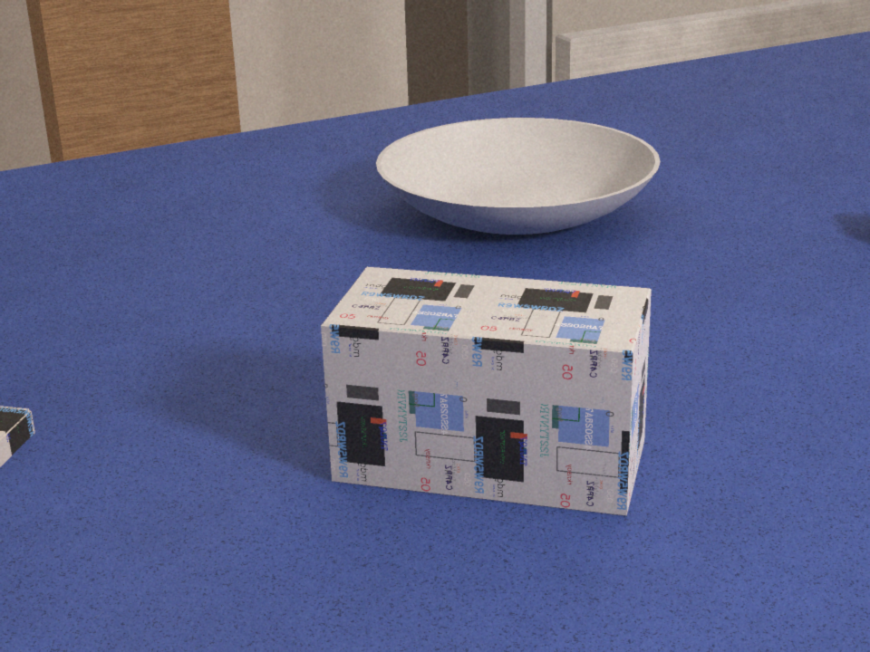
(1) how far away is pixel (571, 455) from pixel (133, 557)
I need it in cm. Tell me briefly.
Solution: 18.1 cm
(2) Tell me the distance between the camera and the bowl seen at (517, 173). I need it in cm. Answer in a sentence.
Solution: The camera is 93.2 cm from the bowl seen at (517, 173).
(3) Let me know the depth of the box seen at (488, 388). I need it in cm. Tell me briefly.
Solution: 54.6 cm.
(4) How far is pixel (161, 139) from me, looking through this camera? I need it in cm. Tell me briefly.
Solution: 274.4 cm or so.
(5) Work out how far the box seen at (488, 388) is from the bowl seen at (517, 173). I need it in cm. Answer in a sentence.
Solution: It's about 40.9 cm.
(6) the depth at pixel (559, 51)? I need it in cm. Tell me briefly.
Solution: About 217.1 cm from the camera.
